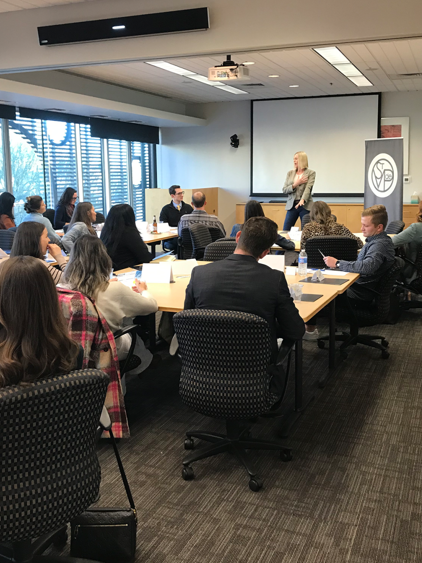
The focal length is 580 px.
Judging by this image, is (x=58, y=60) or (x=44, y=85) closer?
(x=58, y=60)

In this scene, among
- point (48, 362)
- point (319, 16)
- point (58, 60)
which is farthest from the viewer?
point (58, 60)

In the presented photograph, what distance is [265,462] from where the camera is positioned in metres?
3.26

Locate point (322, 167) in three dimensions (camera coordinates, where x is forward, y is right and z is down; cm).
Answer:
(1173, 227, -232)

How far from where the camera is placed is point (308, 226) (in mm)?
5499

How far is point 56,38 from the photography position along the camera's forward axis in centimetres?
477

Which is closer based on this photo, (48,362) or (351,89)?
(48,362)

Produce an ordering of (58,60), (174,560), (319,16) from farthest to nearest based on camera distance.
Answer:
(58,60)
(319,16)
(174,560)

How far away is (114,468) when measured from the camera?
10.4 ft

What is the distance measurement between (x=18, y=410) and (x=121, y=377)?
1.87 meters

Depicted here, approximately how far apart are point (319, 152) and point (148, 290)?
27.7 ft

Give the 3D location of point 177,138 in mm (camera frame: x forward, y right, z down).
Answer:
(12811, -760, -3213)

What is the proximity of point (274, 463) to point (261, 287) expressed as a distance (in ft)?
3.39

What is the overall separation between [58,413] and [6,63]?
168 inches

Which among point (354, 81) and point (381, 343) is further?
point (354, 81)

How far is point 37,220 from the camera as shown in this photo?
598cm

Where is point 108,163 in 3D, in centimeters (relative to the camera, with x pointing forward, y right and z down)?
(1123, -201, -233)

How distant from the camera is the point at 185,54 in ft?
14.9

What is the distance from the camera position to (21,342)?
5.88 ft

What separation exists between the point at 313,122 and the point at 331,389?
8.42m

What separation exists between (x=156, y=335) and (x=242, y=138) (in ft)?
25.0

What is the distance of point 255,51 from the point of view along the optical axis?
433 cm

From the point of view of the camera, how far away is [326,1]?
410 cm
